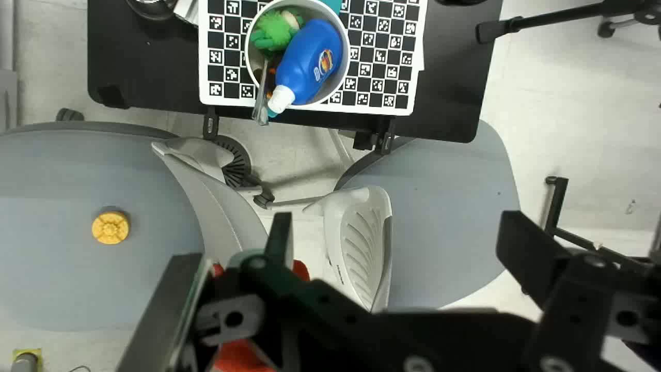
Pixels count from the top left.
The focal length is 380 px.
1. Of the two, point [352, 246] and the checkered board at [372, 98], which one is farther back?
Point [352, 246].
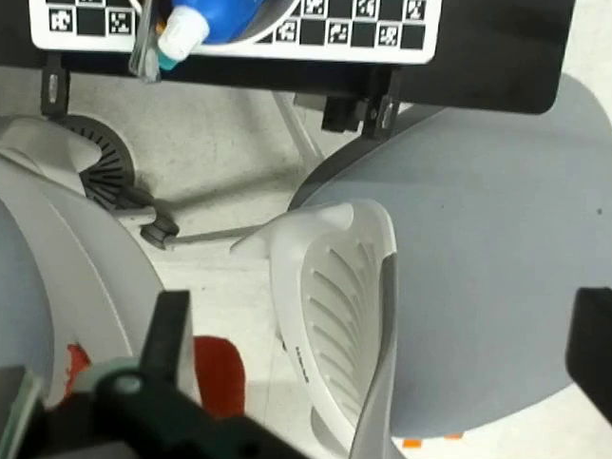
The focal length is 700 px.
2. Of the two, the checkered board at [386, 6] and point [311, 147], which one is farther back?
Point [311, 147].
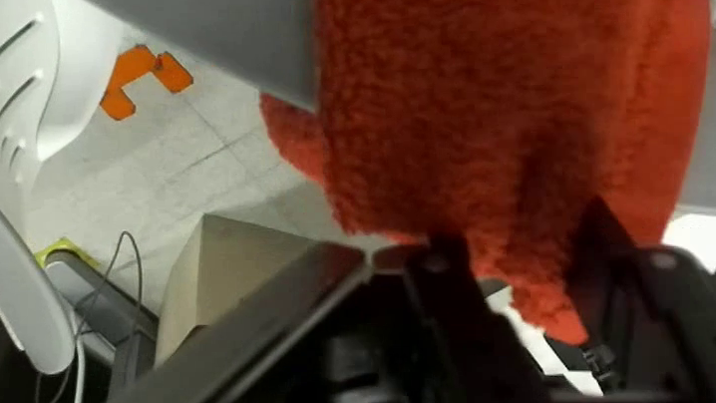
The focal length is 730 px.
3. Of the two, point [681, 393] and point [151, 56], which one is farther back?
Point [151, 56].
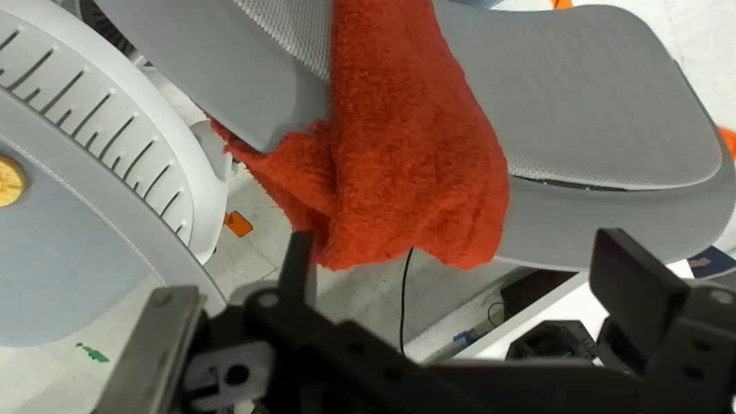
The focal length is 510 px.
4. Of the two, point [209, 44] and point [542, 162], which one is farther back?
Point [542, 162].
